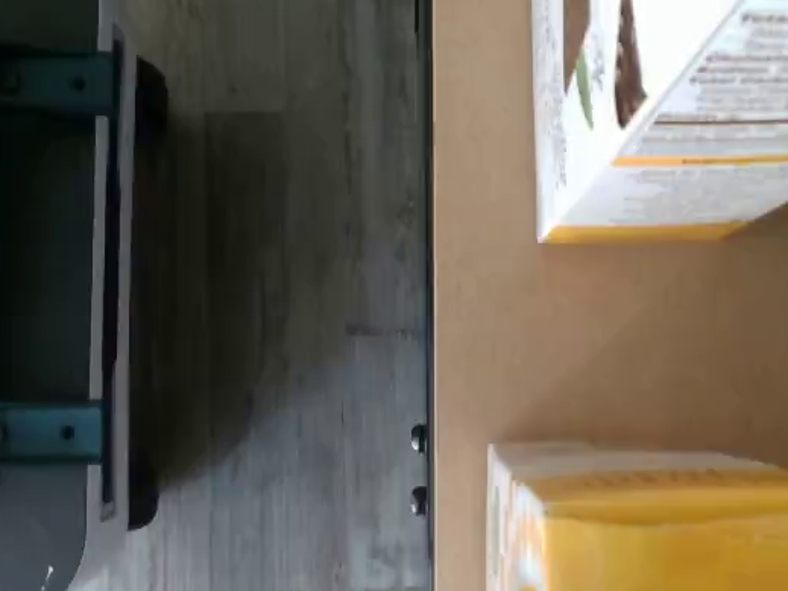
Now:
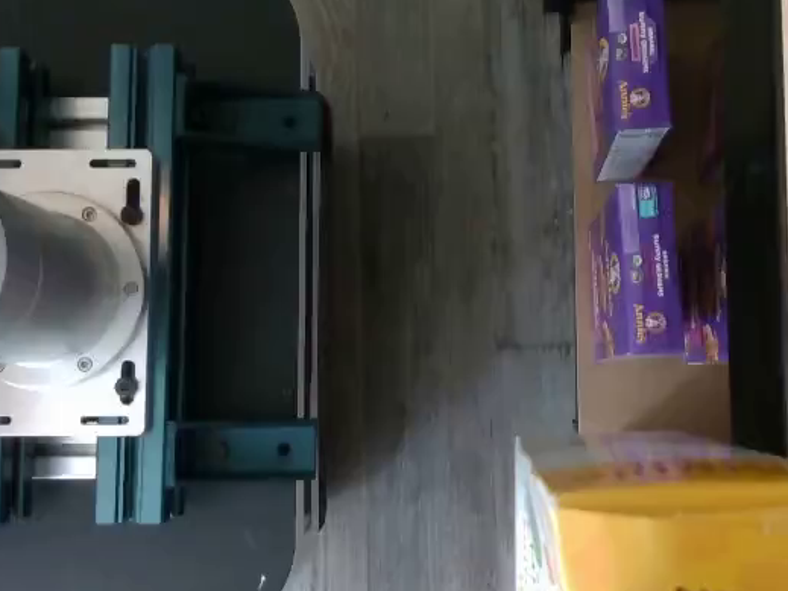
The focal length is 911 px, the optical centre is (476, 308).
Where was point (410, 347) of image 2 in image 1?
[258, 332]
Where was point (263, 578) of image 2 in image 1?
[50, 569]
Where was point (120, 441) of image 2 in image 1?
out of view
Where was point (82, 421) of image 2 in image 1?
out of view
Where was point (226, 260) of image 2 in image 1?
[14, 231]
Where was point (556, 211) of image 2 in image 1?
[411, 193]
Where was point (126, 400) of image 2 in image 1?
out of view
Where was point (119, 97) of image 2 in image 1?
out of view
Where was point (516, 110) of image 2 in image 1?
[371, 88]
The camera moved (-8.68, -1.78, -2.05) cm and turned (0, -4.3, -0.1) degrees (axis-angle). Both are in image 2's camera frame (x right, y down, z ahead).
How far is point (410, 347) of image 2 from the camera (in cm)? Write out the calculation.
In image 1: (258, 332)
Lens distortion: small
Corrected for the turn = (258, 332) rotated by (0, 4.3, 0.1) degrees = (329, 331)
Disparity in x = 329 − 410 = -81 px
Pixels from centre = 329 − 476 = -147 px
Depth = (focal length × move right − pixels from centre × move ahead) / disparity = (911 × (-8.68) − (-147) × (-2.05)) / (-81) = (-7907.48 − 301.35) / (-81) = -8208.83 / (-81) = 101.3 cm
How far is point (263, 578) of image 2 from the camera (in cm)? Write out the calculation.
In image 1: (50, 569)
Lens distortion: small
Corrected for the turn = (50, 569) rotated by (0, 4.3, 0.1) degrees = (130, 560)
Disparity in x = 130 − 263 = -133 px
Pixels from centre = 130 − 476 = -346 px
Depth = (focal length × move right − pixels from centre × move ahead) / disparity = (911 × (-8.68) − (-346) × (-2.05)) / (-133) = (-7907.48 − 709.3) / (-133) = -8616.78 / (-133) = 64.8 cm
